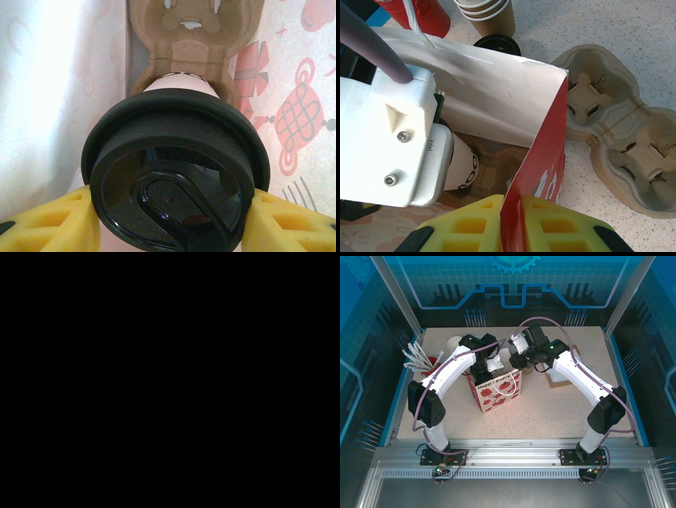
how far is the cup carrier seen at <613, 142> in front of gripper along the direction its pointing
13.2 centimeters
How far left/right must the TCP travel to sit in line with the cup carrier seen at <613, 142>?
right 11.6 centimeters
